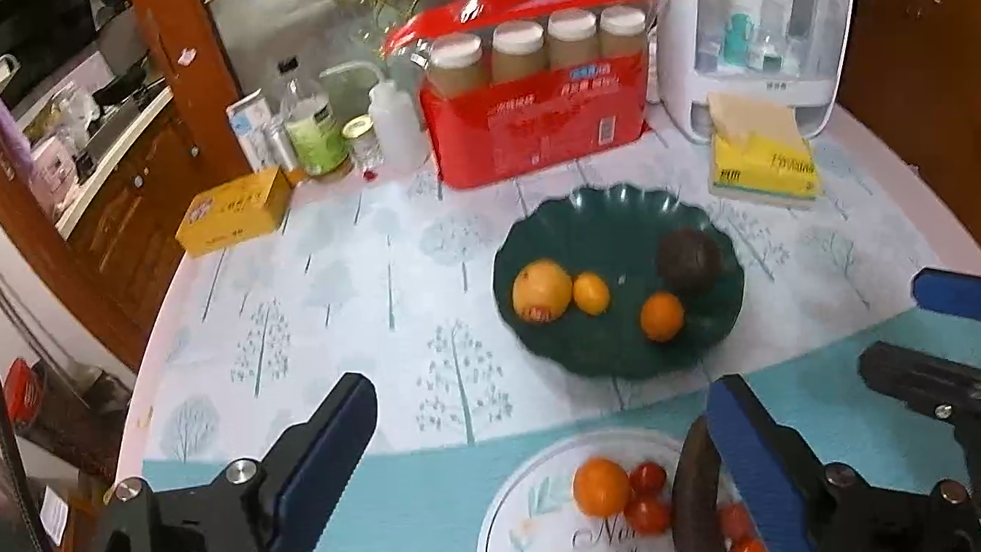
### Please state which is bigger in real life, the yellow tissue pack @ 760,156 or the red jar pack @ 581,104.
the red jar pack

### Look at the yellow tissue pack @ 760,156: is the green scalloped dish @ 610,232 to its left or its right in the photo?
left

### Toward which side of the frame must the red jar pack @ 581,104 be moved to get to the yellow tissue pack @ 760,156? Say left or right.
right

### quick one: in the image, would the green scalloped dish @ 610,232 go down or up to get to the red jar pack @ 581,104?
up

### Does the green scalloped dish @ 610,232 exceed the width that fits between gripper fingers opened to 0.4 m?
nope

